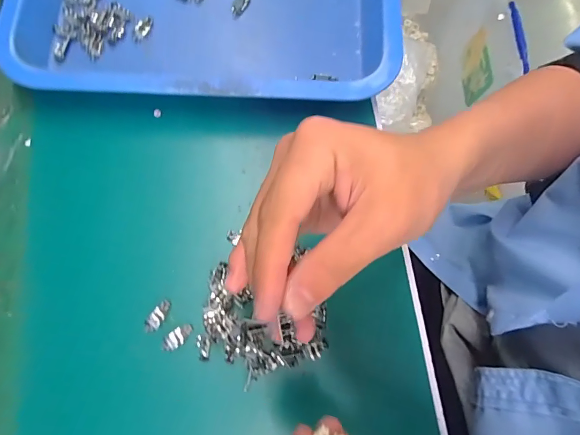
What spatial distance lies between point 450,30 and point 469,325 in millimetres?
886

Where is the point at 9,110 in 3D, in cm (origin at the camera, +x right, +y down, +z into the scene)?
(-25.2, -9.6, 34.4)

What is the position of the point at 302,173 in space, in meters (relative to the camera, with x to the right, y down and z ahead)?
(0.006, -0.019, 0.170)

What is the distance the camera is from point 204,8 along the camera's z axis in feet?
1.22

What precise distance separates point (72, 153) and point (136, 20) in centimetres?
13.9

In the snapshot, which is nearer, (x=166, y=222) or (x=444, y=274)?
(x=166, y=222)

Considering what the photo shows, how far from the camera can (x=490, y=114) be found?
0.26 metres

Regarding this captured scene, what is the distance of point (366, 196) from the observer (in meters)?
0.18

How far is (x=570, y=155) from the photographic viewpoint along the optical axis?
30.2cm

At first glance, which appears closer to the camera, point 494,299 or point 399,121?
point 494,299

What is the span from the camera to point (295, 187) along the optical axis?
0.17 metres

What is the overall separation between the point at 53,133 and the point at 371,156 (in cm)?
29.2

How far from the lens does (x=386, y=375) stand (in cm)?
31.5

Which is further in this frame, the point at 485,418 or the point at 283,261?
the point at 485,418

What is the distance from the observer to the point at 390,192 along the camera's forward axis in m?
0.18

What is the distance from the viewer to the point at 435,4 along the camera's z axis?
0.97 m

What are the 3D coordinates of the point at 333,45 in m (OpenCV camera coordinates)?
(0.041, -0.162, 0.371)

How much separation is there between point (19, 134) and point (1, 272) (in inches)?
4.76

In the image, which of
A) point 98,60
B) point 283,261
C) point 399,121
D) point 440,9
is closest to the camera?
point 283,261

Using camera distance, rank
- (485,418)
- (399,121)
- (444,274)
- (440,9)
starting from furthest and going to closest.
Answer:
1. (440,9)
2. (399,121)
3. (444,274)
4. (485,418)

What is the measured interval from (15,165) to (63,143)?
43 millimetres

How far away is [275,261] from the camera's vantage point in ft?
0.55

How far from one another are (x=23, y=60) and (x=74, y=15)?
0.08 m
